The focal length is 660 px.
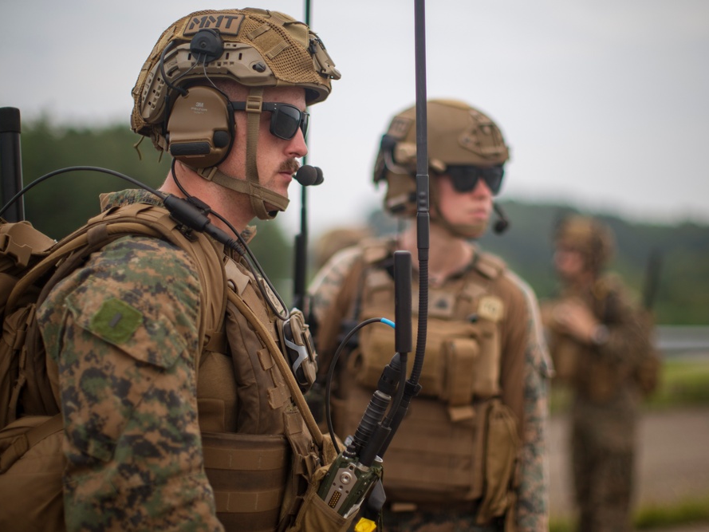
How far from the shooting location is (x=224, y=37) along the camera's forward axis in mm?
2051

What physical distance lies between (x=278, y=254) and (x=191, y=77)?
3.49 m

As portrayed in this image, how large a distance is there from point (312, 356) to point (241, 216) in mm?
531

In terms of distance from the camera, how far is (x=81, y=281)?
5.58ft

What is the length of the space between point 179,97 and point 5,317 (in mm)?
837

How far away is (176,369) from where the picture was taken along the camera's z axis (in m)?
1.64

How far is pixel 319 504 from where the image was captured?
1.95m

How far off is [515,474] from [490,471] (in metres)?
0.22

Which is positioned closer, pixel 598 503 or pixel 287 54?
pixel 287 54

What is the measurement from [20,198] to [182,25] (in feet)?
3.12

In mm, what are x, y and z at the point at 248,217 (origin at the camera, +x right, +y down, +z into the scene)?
(-353, -162, 2195)

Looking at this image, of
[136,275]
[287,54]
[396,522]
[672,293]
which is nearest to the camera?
[136,275]

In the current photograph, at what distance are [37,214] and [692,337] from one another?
38.5 ft

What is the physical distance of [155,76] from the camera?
7.01ft

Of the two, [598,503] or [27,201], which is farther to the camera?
[598,503]

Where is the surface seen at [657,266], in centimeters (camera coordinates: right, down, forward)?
(415, 0, 900)

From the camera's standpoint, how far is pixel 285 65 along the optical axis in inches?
82.2

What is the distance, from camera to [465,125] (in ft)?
11.5

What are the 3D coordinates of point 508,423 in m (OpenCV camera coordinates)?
(0.76, 0.78, 3.26)

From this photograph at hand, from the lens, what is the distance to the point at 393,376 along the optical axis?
6.87 ft

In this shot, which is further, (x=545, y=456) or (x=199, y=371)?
(x=545, y=456)

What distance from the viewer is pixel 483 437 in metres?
3.25

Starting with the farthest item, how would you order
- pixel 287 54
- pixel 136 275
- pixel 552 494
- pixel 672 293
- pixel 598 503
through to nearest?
pixel 672 293, pixel 552 494, pixel 598 503, pixel 287 54, pixel 136 275
